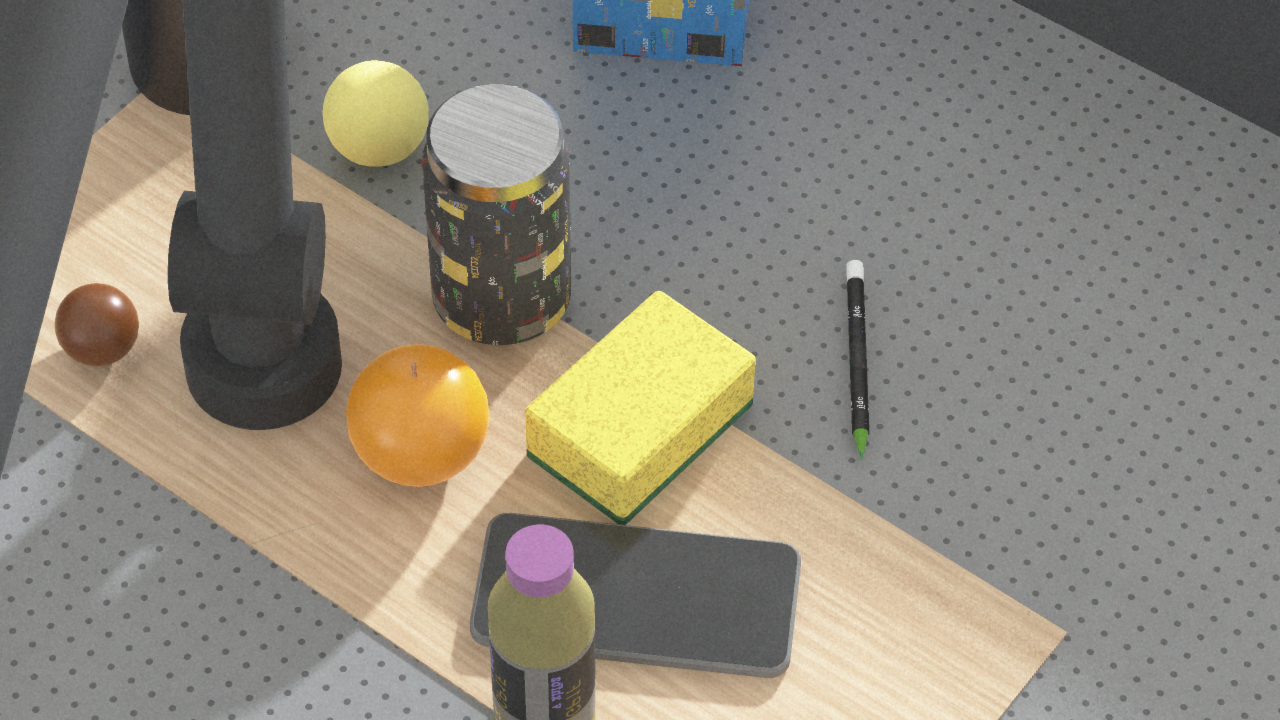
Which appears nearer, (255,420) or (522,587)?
(522,587)

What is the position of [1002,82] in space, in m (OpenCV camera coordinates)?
(0.202, -0.155, 1.734)

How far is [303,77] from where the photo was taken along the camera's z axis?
1731 millimetres

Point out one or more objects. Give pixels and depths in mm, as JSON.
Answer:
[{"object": "sponge", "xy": [640, 407], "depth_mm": 1545}, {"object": "pen", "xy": [857, 354], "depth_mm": 1608}]

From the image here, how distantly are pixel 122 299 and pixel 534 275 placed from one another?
21.2 cm

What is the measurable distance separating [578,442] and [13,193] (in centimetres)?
51.0

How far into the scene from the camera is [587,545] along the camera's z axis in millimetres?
1535

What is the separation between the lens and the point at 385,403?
4.988 ft

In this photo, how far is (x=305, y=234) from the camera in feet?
4.93

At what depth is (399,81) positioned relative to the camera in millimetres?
1658

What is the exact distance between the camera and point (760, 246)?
166.2 centimetres

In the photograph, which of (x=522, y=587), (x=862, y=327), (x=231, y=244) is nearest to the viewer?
(x=522, y=587)

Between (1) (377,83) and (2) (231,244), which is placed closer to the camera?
(2) (231,244)

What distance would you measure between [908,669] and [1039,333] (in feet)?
0.72

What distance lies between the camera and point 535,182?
4.994ft

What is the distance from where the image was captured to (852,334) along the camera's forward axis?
5.306 ft

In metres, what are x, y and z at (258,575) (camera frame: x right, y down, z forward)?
(-0.188, 0.106, 1.535)

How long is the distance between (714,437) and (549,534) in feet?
0.73
